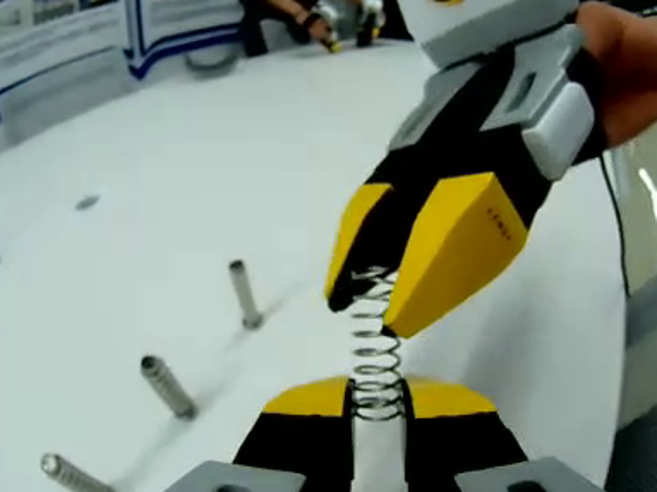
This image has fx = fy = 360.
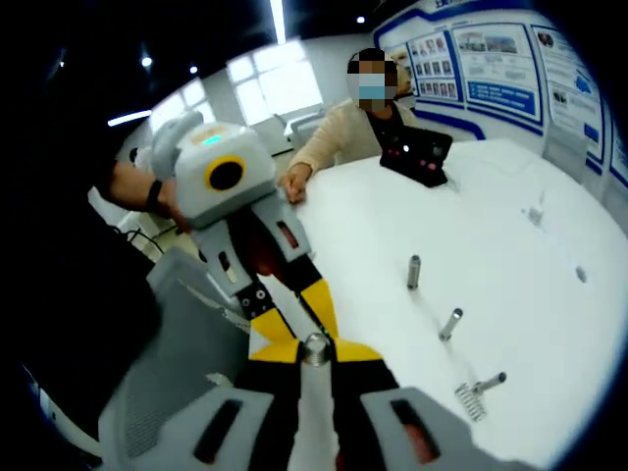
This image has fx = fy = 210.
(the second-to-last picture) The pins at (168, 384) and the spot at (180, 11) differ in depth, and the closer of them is the pins at (168, 384).
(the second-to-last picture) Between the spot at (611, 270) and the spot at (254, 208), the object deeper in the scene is the spot at (254, 208).
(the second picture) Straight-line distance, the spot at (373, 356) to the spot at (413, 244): 0.281 m.
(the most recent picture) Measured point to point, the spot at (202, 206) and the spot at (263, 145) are 0.057 m apart.
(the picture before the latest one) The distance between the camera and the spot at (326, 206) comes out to 0.386 m.
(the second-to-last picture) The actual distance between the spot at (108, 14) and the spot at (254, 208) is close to 2.047 m.
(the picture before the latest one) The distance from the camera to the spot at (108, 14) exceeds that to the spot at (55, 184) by 1.019 m.
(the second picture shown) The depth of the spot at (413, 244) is 0.320 m.
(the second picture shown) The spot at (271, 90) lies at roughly 3.260 m from the camera.
